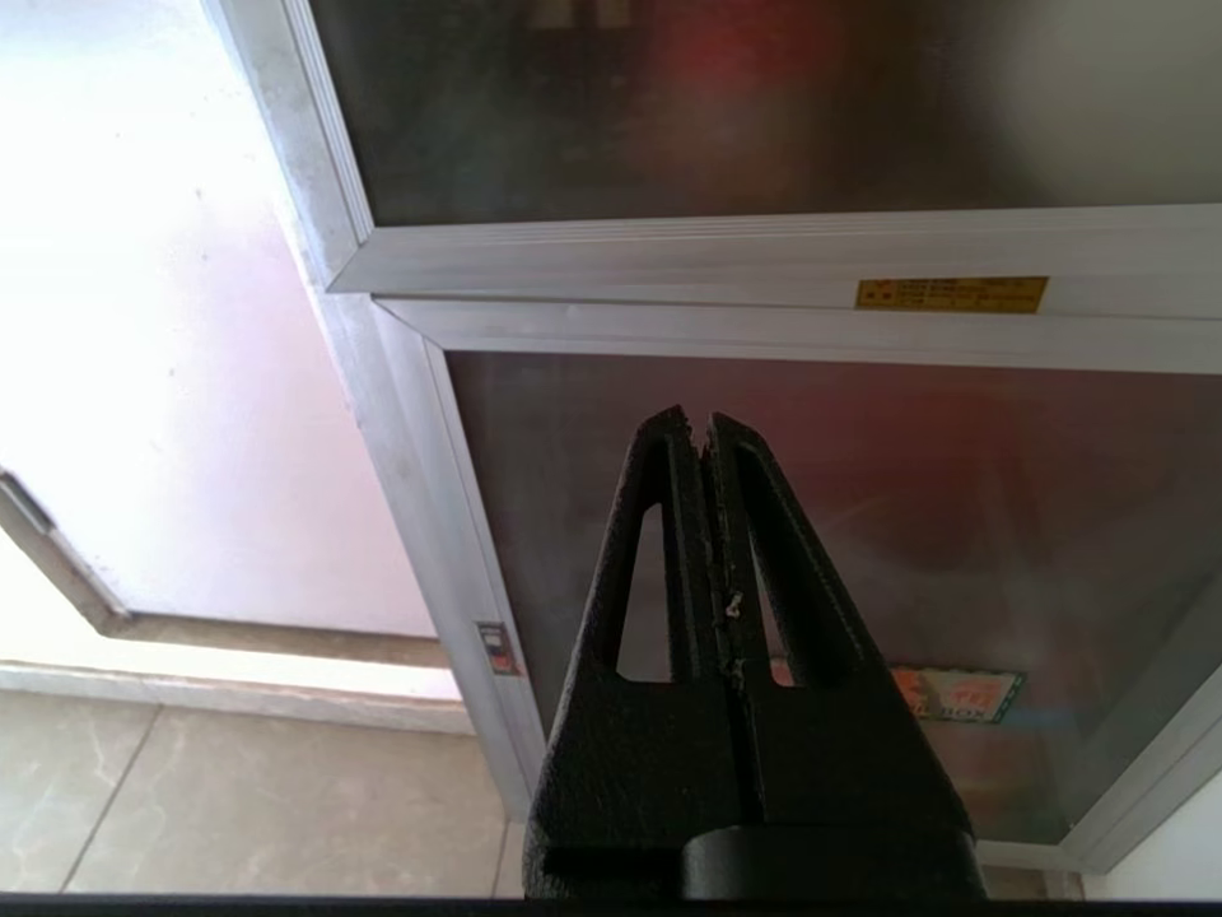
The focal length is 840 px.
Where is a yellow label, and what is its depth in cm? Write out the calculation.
Pixel: (943, 294)
Opposite edges: (857, 297), (1041, 295)
Size in the image = sqrt((1041 - 857)^2 + (297 - 295)^2) = 184 px
Physical size ≈ 8.7 cm
Distance from the camera = focal length * physical size / size in the image = 840 * 8.7 / 184 = 39.7 cm
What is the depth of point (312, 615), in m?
1.16
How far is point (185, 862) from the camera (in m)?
1.16
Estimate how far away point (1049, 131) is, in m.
0.36
